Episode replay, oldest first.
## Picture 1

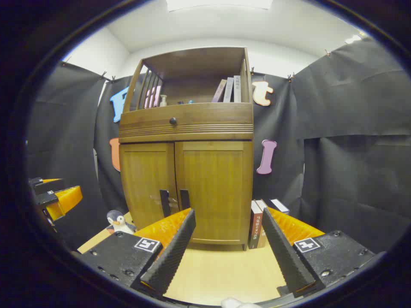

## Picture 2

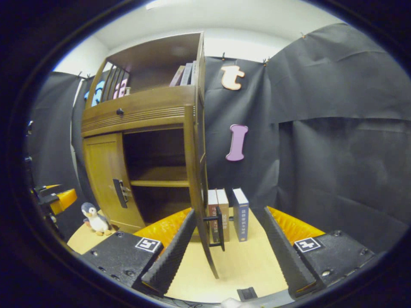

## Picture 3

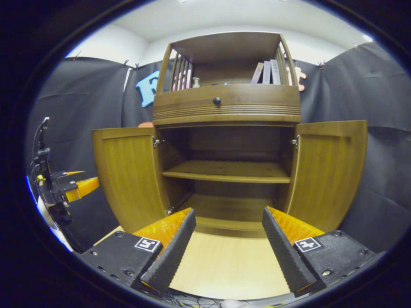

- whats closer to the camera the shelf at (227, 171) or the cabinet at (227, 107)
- The cabinet
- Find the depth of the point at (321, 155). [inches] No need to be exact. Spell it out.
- Nine inches
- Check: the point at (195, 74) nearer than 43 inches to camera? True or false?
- True
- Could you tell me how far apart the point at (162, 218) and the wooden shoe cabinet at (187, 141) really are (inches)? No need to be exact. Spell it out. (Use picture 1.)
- Fifteen inches
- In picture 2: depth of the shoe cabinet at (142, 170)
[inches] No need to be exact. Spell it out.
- Twenty-six inches
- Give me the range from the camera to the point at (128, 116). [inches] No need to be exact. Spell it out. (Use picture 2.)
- Seventeen inches
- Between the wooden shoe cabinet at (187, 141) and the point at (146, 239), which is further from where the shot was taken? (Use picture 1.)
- The wooden shoe cabinet at (187, 141)
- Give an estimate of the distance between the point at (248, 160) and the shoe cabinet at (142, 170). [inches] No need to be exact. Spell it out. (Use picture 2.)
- Thirty inches
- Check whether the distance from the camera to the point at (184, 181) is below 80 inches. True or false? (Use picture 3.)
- True
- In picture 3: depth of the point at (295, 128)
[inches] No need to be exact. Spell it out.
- Fifteen inches
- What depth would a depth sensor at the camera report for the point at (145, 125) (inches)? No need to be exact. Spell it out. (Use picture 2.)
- Seventeen inches
